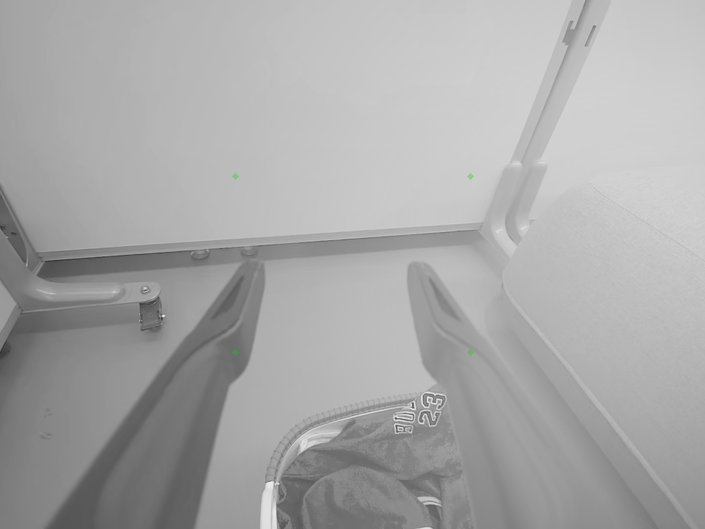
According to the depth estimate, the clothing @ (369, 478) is 36.0 cm from the camera.
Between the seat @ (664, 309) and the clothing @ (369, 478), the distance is 38.7 cm.
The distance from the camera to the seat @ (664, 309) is 41.9 cm.
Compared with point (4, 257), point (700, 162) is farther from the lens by 48.2 cm.
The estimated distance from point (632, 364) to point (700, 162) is 88.1 cm.
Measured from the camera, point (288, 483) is 35.8 cm away.
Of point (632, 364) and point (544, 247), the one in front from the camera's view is point (632, 364).
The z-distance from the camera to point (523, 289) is 61.4 cm.
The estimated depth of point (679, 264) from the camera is 42.0 cm.
